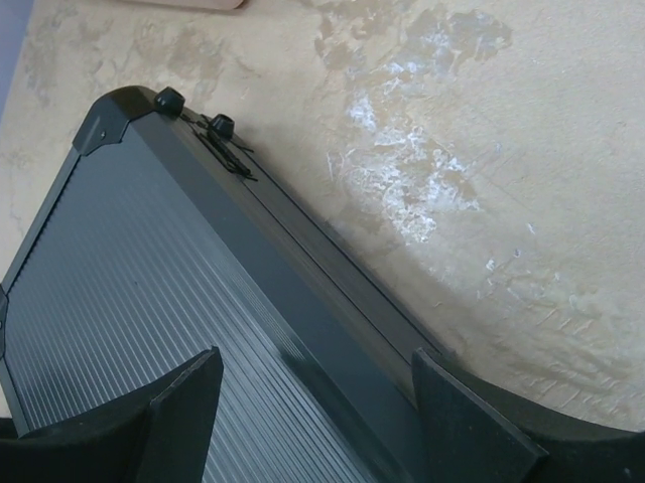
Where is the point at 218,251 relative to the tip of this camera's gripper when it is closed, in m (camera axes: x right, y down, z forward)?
(-0.043, -0.034, 0.044)

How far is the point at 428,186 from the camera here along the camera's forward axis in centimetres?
23.9

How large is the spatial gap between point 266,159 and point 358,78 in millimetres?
83

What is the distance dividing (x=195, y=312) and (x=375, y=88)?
167 mm

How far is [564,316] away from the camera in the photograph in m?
0.197

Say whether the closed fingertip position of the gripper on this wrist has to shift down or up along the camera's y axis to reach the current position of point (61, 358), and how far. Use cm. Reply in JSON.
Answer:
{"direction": "down", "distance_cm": 2.9}

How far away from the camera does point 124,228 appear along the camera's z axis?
22.6 centimetres

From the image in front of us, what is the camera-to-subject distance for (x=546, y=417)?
0.258 ft

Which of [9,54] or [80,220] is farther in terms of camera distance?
[9,54]

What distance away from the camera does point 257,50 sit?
1.058ft

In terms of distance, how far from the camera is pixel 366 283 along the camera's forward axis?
23.5 cm

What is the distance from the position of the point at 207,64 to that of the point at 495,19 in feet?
0.731

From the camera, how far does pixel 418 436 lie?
0.467 ft

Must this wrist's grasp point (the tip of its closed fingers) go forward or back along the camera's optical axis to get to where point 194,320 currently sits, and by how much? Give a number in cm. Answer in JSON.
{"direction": "forward", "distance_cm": 4.9}

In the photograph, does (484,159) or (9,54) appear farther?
(9,54)

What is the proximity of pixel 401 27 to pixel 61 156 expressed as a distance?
394mm

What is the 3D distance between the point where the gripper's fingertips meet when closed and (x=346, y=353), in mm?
17

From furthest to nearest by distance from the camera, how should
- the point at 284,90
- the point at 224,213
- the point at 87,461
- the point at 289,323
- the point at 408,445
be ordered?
the point at 284,90 > the point at 224,213 > the point at 289,323 > the point at 408,445 > the point at 87,461

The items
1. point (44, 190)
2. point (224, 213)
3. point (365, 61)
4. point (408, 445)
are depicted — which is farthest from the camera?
point (44, 190)

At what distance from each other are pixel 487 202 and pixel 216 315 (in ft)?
0.469

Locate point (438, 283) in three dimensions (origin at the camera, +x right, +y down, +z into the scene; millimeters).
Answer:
(61, 22, 230)

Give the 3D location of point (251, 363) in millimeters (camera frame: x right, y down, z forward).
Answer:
(-29, 50, 176)

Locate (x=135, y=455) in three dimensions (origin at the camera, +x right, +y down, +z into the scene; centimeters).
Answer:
(-3.3, 3.7, 7.5)

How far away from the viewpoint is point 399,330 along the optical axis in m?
0.203

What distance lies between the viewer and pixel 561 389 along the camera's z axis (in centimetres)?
19.4

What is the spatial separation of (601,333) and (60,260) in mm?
285

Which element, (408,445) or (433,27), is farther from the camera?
(433,27)
